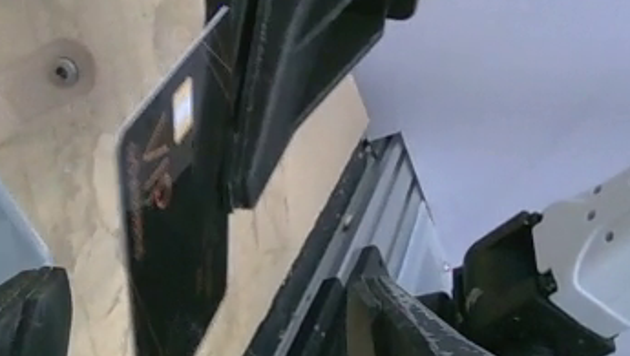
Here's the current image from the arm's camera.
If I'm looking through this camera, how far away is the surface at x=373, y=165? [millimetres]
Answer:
The estimated depth of the surface at x=373, y=165 from the camera is 691 millimetres.
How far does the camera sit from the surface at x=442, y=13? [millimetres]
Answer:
The scene depth at the surface at x=442, y=13 is 712 millimetres.
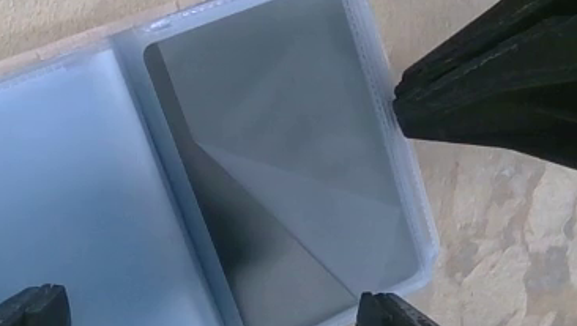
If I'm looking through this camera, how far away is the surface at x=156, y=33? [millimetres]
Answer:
The estimated depth of the surface at x=156, y=33 from the camera is 162 millimetres.
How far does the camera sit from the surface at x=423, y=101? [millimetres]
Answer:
The scene depth at the surface at x=423, y=101 is 178 millimetres.
